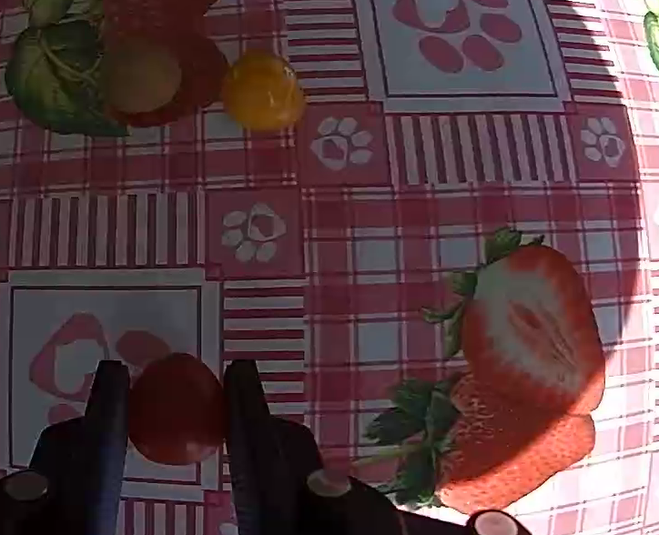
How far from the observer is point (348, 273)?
0.566 ft

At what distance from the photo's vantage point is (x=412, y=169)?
179mm

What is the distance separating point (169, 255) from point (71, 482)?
0.10 m

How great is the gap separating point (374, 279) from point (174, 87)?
87 millimetres

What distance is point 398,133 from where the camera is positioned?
0.593 feet

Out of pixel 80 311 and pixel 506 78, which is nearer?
pixel 80 311

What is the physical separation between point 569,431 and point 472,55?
13.0cm

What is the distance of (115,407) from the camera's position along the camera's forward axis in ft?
0.30

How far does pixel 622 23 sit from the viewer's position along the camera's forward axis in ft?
0.63

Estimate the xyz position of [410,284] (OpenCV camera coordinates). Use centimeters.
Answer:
(2.6, 0.5, 17.4)

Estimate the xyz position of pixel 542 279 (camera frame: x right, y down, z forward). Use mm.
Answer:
(71, 5, 176)

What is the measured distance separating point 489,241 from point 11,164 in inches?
6.48

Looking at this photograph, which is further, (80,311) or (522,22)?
(522,22)

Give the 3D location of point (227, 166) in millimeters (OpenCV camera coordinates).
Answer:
(-32, -32, 175)

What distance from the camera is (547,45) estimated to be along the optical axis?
0.19m

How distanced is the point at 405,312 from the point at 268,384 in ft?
0.15

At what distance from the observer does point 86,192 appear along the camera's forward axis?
0.17 meters

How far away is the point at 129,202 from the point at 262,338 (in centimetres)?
6.1

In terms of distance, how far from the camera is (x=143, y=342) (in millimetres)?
166

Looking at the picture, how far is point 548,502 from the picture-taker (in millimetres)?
167
